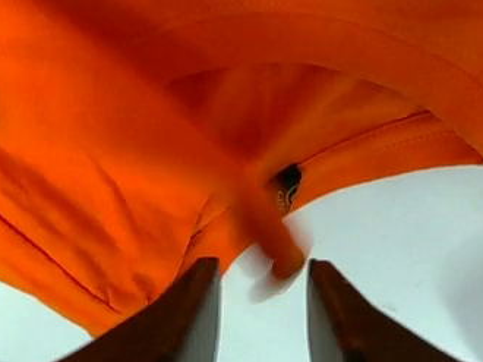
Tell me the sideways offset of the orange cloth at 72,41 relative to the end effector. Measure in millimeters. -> 57 millimeters to the left
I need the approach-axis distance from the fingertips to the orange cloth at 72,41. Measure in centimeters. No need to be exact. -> approximately 6 centimeters
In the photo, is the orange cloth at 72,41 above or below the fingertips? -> above
